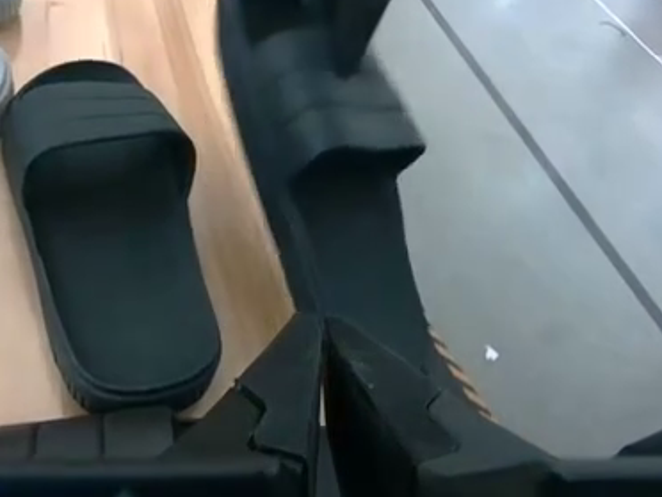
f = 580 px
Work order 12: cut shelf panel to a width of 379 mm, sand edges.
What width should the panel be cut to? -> The panel should be cut to a width of 379 mm.
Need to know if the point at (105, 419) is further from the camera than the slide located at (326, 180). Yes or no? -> No
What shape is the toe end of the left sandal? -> Rounded
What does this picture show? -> Black slide sandals near the dark jaws of a gripper, with a wooden surface and a grey floor around them.
